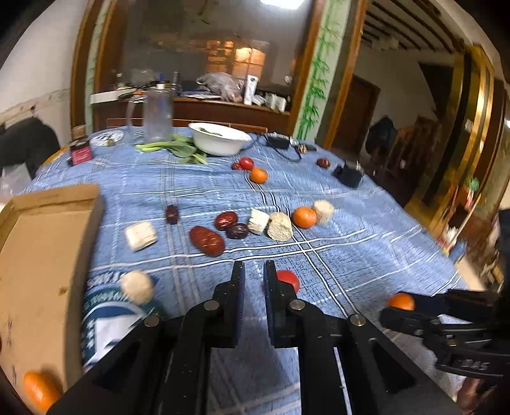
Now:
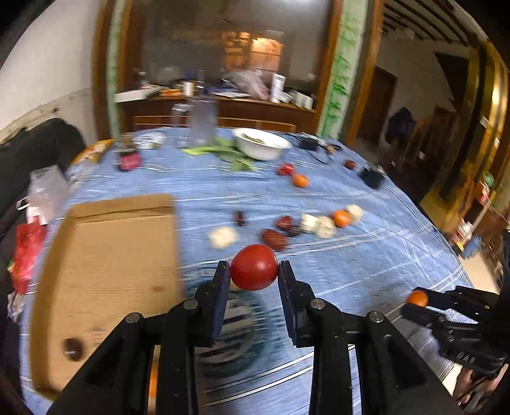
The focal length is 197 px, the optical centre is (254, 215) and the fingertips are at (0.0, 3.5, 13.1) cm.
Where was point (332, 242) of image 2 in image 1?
[291, 246]
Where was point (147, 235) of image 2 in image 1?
[70, 231]
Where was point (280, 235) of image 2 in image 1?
[216, 236]
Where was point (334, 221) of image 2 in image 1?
[296, 220]
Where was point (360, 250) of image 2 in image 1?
[331, 256]
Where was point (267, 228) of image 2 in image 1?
[198, 225]
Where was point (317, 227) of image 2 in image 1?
[271, 227]
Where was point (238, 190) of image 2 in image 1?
[181, 184]
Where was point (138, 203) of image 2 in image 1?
[66, 195]
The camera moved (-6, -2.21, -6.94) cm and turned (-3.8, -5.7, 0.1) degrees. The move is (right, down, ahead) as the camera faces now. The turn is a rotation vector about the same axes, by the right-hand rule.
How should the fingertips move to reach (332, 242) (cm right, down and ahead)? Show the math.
Match in image 1: (291, 246)
Lens distortion: too large to triangulate
Estimated depth ~ 31.2 cm
Right of the camera ~ 13.3 cm
Down from the camera ~ 4.6 cm
From the fingertips = (right, down, depth) - fingertips = (13.3, 4.6, 31.2) - (0.0, 3.5, 13.1) = (13.3, 1.1, 18.1) cm
If I closed now, would that point be between the fingertips? no
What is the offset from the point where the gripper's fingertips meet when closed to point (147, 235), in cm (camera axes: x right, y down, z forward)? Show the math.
Match in image 1: (70, 231)
Lens distortion: too large to triangulate
Estimated depth ~ 26.3 cm
Right of the camera ~ -16.0 cm
Down from the camera ~ 3.1 cm
From the fingertips = (right, down, depth) - fingertips = (-16.0, 3.1, 26.3) - (0.0, 3.5, 13.1) = (-16.0, -0.4, 13.2) cm
If I closed now, would that point be between the fingertips? no
